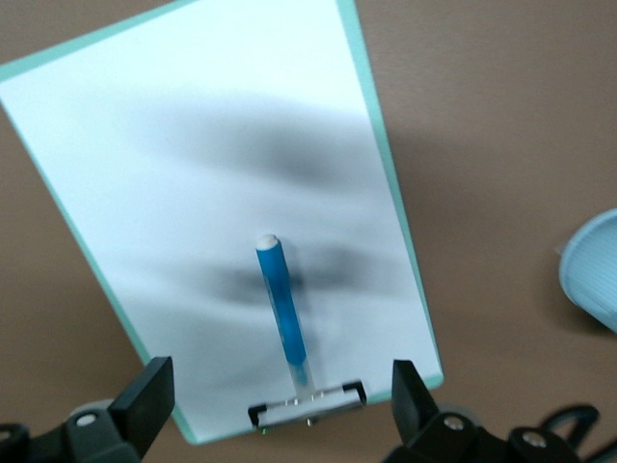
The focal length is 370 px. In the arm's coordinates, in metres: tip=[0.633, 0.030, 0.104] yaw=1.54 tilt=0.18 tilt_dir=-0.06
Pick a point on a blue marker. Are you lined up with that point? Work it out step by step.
Blue marker: pixel (271, 256)
Going straight down, the gripper lands at: (294, 272)
Offset right in the image ≈ -0.015 m
Offset up in the image ≈ 0.018 m
Image right, in the arm's axes = (cos(yaw), sin(yaw)) = (cos(1.54), sin(1.54)) = (0.031, 1.000)
Image up, in the arm's axes = (-sin(yaw), cos(yaw)) = (-1.000, 0.031)
Move = offset right · image right + offset up · image up = -0.015 · (0.031, 1.000) + 0.018 · (-1.000, 0.031) = (-0.018, -0.014) m
New position = tip + move = (0.633, 0.030) + (-0.018, -0.014) = (0.615, 0.016) m
Distance to move = √((-0.018)² + (-0.014)²) = 0.023 m
Lined up (within 0.02 m)? 0.023 ≥ 0.02, so no
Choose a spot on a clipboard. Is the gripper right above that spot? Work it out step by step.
Clipboard: pixel (191, 129)
Going straight down, the gripper lands at: (294, 272)
Offset right in the image ≈ -0.063 m
Offset up in the image ≈ 0.099 m
Image right, in the arm's axes = (cos(yaw), sin(yaw)) = (cos(1.54), sin(1.54)) = (0.031, 1.000)
Image up, in the arm's axes = (-sin(yaw), cos(yaw)) = (-1.000, 0.031)
Move = offset right · image right + offset up · image up = -0.063 · (0.031, 1.000) + 0.099 · (-1.000, 0.031) = (-0.101, -0.060) m
New position = tip + move = (0.633, 0.030) + (-0.101, -0.060) = (0.532, -0.030) m
Distance to move = √((-0.101)² + (-0.060)²) = 0.117 m
Lined up (within 0.02 m)? 0.117 ≥ 0.02, so no
